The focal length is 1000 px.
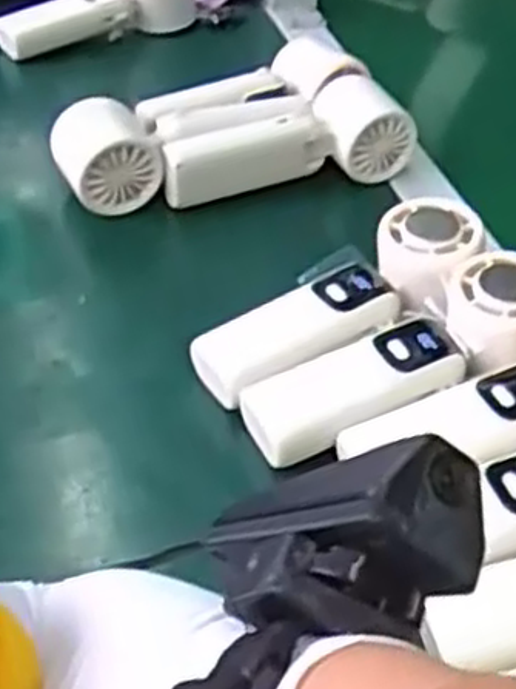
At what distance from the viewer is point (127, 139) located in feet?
1.989

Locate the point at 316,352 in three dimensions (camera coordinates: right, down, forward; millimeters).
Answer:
(29, 3, 496)

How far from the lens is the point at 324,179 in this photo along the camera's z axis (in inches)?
26.05

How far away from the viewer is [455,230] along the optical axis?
0.522 m

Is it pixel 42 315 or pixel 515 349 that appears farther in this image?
pixel 42 315

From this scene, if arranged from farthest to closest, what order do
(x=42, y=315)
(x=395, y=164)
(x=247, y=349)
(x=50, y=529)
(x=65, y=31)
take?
(x=65, y=31)
(x=395, y=164)
(x=42, y=315)
(x=247, y=349)
(x=50, y=529)

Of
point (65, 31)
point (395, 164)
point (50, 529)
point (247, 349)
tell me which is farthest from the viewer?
point (65, 31)

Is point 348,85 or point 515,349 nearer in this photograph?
point 515,349

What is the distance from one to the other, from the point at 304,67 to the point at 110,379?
0.951 ft

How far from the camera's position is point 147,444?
482mm

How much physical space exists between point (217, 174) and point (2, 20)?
27.5cm

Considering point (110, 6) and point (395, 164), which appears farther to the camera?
point (110, 6)

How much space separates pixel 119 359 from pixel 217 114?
19.7 centimetres

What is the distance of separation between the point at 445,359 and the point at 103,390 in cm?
17.0

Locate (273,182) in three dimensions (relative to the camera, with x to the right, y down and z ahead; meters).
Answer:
(0.010, -0.106, 0.649)

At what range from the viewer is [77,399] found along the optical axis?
0.500 meters

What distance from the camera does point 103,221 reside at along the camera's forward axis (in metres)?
0.618

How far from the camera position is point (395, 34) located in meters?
1.092

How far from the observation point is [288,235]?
634 mm

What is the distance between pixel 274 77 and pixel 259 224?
11.4cm

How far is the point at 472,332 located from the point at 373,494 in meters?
0.287

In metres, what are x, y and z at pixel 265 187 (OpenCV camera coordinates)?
(0.005, -0.103, 0.650)

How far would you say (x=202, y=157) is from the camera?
24.11 inches
